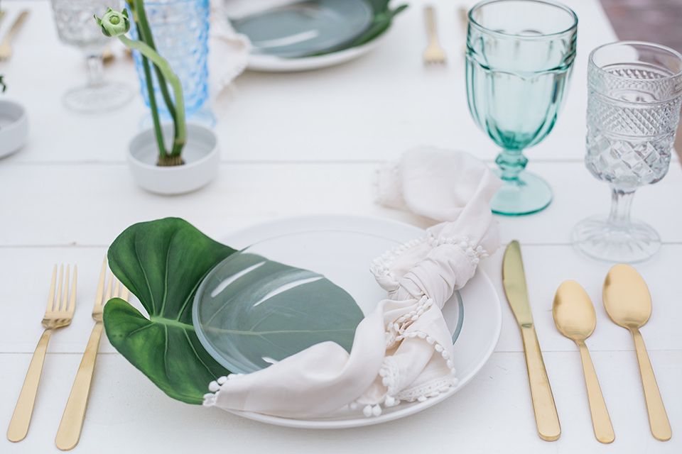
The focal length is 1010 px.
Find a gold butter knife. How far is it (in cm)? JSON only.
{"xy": [529, 344], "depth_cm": 88.0}
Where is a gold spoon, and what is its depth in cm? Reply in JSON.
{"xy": [634, 317], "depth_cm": 90.4}
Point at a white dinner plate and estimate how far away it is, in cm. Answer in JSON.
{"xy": [466, 343], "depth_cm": 86.3}
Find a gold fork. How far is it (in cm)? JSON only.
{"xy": [35, 367], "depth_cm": 86.1}
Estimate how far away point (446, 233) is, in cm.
93.0
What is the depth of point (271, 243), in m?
0.968
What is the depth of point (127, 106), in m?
1.262
